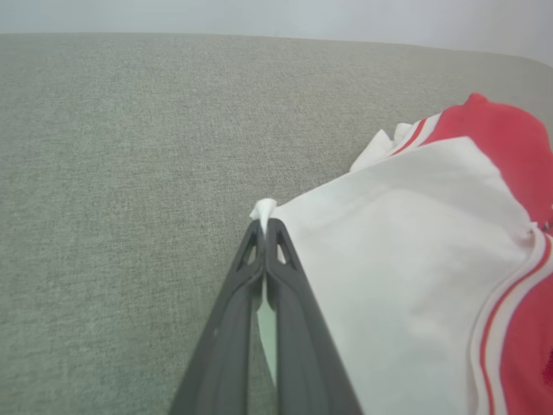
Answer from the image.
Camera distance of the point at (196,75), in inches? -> 9.2
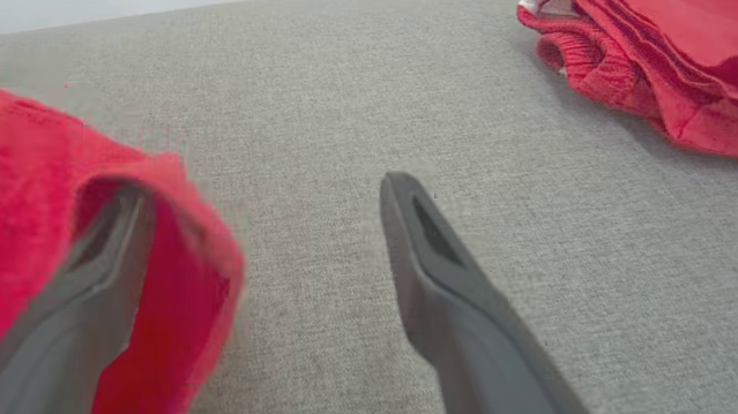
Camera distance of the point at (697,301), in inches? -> 8.2
